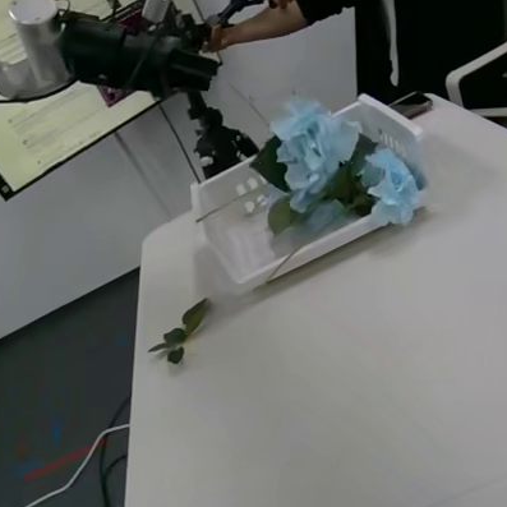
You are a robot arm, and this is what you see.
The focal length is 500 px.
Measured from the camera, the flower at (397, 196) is seventy-two centimetres away.
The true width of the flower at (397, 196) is seven centimetres.
